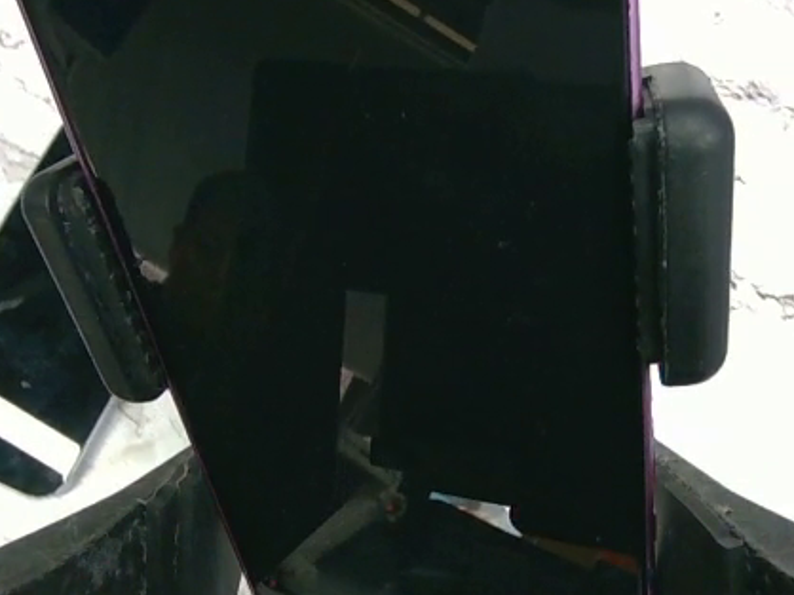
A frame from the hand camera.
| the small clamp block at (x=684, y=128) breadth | 11mm |
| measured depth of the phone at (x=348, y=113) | 89mm |
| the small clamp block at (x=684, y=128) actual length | 40mm |
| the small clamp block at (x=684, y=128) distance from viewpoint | 84mm |
